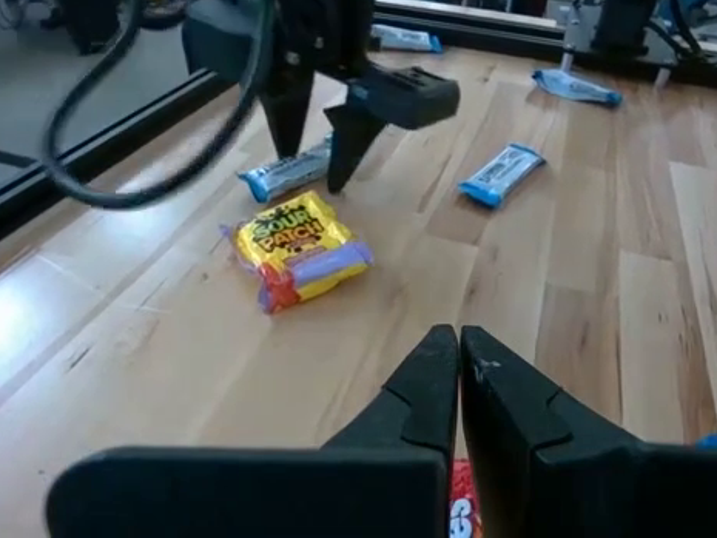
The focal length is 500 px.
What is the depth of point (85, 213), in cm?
32.1
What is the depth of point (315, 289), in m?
0.271
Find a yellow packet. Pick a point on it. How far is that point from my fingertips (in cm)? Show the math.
Where the fingertips would meet: at (461, 352), depth ≈ 11.0 cm
Yellow packet: at (299, 250), depth ≈ 27.8 cm
Ahead = object depth - fingertip depth = 27.8 - 11.0 = 16.8 cm
Right of the fingertips ≈ -7.4 cm
Down from the fingertips ≈ -2.7 cm
Total distance = √(ahead² + right² + down²) = √(16.8² + (-7.4)² + (-2.7)²) = 18.6 cm
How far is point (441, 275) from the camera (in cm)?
29.9
